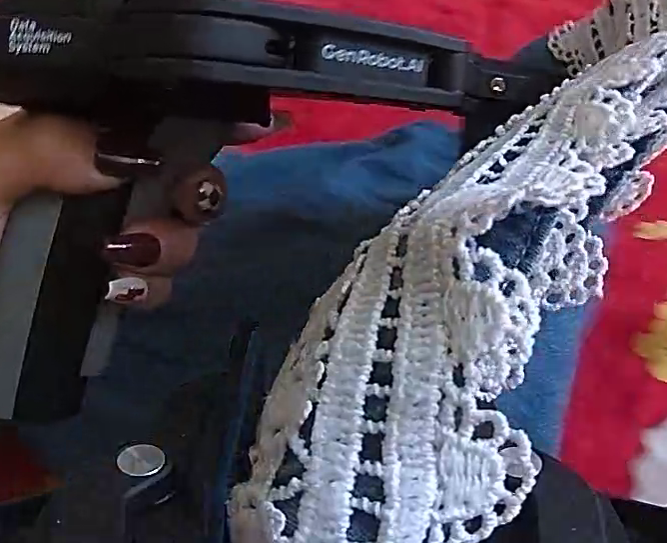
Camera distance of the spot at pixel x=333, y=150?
Roughly 27.7 cm.
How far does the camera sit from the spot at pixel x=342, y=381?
Roughly 8.0 cm.
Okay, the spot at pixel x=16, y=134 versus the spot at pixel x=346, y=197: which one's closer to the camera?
The spot at pixel x=16, y=134.
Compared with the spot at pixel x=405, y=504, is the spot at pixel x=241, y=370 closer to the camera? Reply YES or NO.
NO.
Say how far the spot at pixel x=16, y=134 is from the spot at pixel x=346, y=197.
Roughly 14.9 cm.
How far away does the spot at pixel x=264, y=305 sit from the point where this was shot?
Roughly 23.4 cm.
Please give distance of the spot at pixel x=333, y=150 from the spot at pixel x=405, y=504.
Roughly 22.3 cm.
